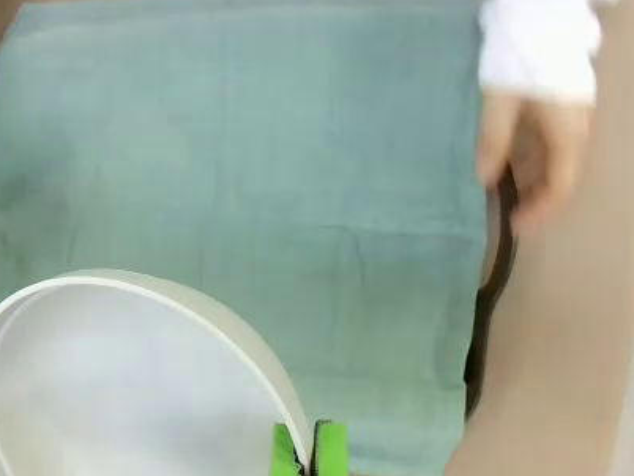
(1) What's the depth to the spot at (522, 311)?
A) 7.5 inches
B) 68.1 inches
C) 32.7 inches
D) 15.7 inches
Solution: D)
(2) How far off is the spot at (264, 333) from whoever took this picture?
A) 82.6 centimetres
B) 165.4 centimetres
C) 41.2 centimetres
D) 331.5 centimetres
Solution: C)
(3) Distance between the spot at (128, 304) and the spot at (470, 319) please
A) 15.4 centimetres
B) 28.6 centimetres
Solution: B)
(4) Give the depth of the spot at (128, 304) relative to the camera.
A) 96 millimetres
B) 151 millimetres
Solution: B)
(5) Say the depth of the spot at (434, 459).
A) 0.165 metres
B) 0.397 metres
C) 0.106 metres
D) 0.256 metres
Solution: B)
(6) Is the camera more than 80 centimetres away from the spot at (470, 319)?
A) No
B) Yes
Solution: A)
